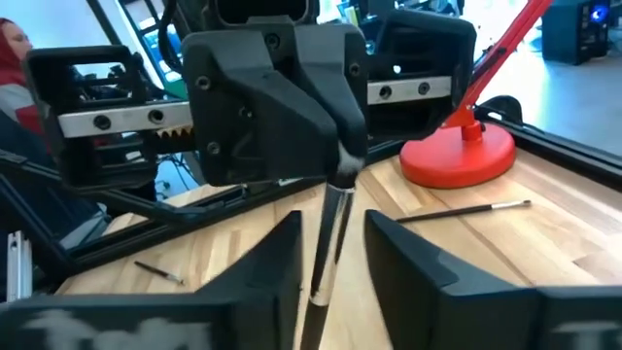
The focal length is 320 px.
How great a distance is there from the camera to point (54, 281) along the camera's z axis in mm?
510

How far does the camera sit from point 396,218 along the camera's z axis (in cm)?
38.2

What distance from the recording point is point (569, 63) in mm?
2694

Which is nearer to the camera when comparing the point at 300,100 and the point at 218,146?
the point at 300,100

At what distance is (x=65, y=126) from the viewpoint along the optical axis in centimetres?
12.0

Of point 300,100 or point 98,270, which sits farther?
point 98,270

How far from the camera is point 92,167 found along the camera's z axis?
0.13m

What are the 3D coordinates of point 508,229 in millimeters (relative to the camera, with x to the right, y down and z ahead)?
(197, 57, 308)

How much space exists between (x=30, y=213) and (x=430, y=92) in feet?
1.95

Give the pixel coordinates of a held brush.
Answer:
[326,242]

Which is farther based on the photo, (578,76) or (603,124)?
(578,76)

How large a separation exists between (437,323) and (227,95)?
0.315ft

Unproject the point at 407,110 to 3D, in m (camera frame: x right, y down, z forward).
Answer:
(0.053, -0.033, 0.168)

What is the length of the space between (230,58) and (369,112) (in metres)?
0.08

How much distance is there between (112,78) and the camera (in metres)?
0.13

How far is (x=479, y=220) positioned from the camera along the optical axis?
333 mm

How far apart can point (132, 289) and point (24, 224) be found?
0.688 feet

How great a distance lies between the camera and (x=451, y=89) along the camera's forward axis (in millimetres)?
155
